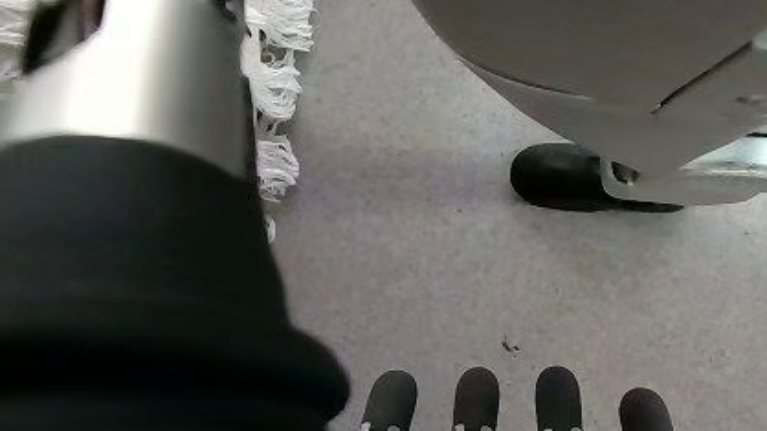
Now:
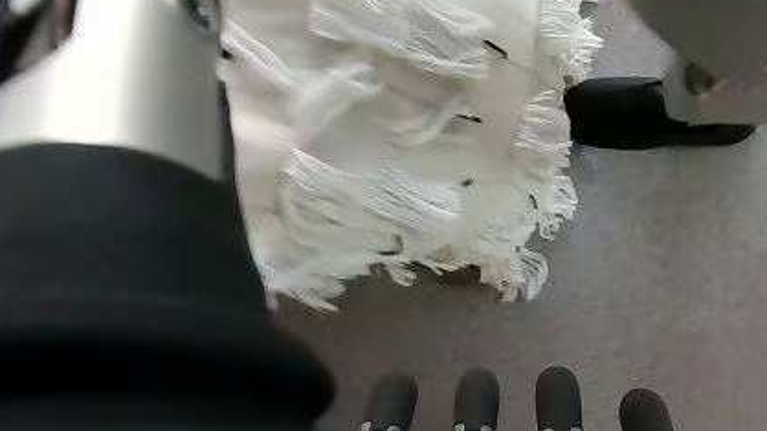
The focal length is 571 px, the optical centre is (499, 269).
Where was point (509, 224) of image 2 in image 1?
hidden
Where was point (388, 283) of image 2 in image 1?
hidden
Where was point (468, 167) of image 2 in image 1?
hidden
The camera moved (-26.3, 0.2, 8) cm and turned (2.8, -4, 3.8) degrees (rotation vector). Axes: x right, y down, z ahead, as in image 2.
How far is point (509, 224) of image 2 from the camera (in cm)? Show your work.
Match in image 1: hidden, so can't triangulate
Depth: about 48.3 cm
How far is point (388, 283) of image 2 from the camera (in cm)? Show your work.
Match in image 1: hidden, so can't triangulate
Depth: about 64.6 cm
